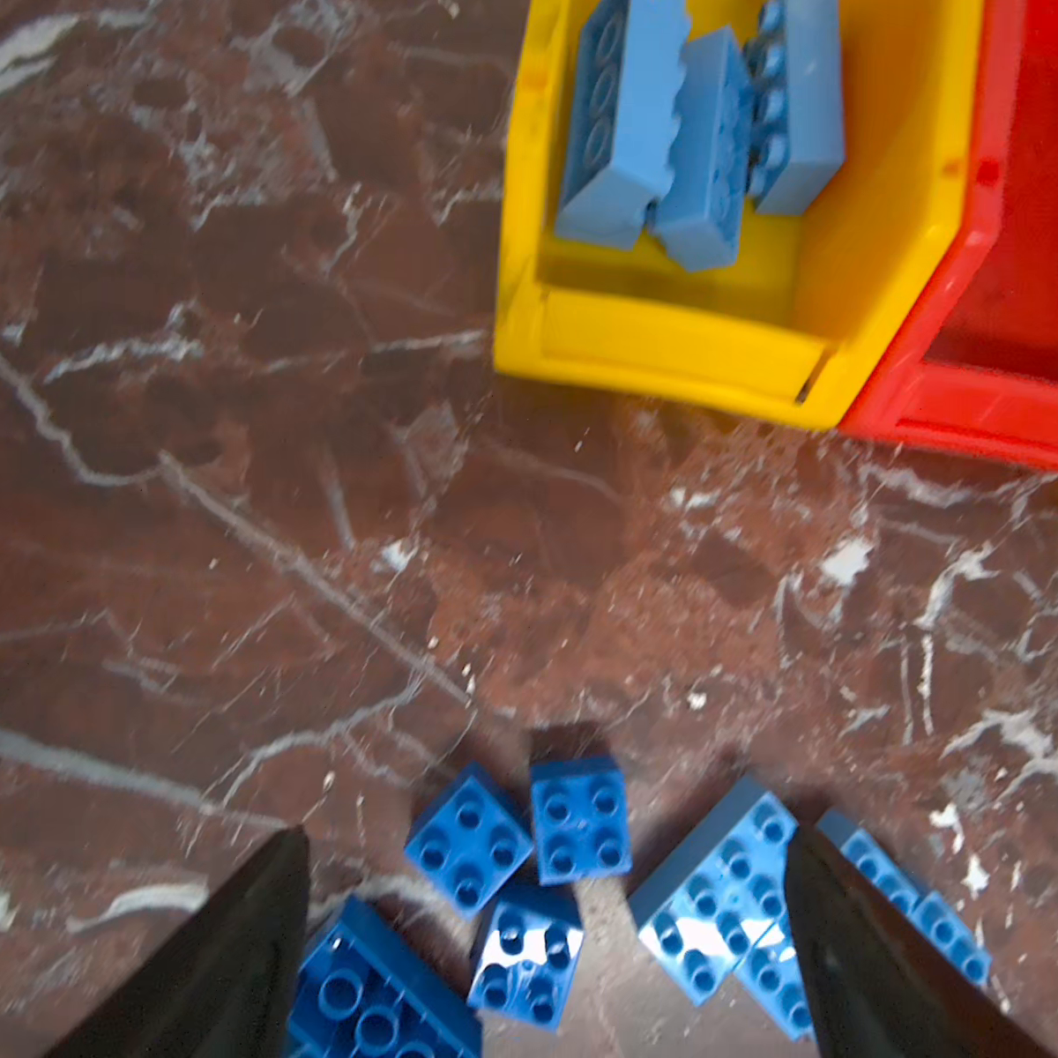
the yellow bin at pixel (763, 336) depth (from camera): 0.188 metres
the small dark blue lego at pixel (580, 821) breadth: 0.032 metres
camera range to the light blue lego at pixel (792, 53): 0.203 metres
